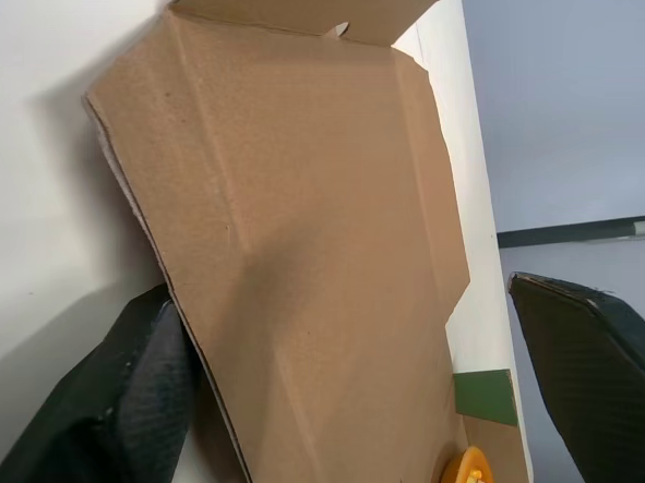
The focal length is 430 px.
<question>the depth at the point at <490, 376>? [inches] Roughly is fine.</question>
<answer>Roughly 12 inches from the viewpoint.</answer>
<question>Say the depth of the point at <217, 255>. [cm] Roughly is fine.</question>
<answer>Approximately 9 centimeters.</answer>
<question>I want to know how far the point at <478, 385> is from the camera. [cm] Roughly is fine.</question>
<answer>The camera is 31 centimeters from the point at <478, 385>.</answer>
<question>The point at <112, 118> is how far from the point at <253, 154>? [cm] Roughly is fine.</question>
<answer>approx 4 centimeters</answer>
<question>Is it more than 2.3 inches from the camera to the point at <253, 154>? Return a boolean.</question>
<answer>true</answer>
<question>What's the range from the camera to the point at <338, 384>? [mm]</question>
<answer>139 millimeters.</answer>
